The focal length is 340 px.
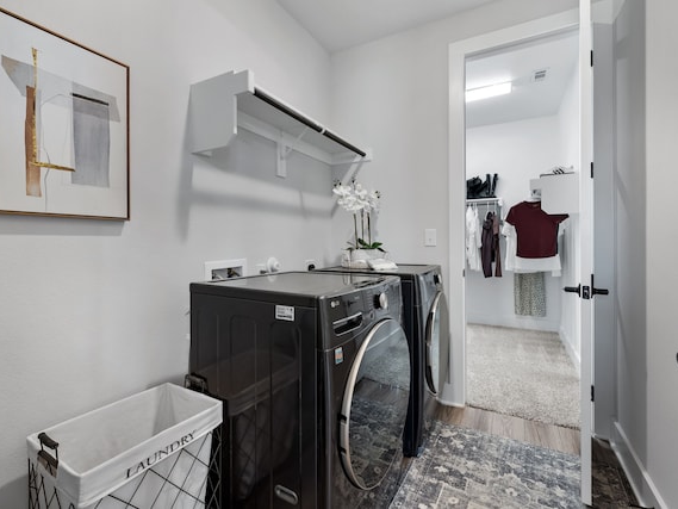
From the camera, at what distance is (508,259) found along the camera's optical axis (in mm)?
4024

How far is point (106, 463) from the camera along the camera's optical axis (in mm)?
772

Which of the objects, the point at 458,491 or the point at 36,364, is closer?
the point at 36,364

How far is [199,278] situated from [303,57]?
172cm

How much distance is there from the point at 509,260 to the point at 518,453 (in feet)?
8.77

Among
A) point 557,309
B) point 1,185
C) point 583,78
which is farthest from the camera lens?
point 557,309

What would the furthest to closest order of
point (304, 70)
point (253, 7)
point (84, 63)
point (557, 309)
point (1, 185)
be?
point (557, 309), point (304, 70), point (253, 7), point (84, 63), point (1, 185)

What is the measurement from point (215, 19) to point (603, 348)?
2703mm

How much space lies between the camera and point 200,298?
125cm

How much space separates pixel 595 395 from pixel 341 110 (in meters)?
2.52

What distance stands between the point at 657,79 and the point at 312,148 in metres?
1.74

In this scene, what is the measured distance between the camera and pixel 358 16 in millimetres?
2244

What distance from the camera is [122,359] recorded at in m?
1.20

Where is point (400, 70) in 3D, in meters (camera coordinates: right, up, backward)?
(0.44, 1.31, -2.42)

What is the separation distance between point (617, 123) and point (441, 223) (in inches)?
41.1

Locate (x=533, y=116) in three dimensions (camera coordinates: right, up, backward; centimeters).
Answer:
(234, 167, -414)

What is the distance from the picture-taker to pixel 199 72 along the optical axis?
1.53 m

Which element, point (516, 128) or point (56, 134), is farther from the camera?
point (516, 128)

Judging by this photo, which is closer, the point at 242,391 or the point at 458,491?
the point at 242,391

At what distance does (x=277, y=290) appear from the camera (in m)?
1.08

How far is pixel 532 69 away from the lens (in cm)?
300

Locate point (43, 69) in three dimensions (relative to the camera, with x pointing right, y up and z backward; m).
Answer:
(-0.88, 0.55, -0.98)

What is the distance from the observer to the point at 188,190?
58.0 inches
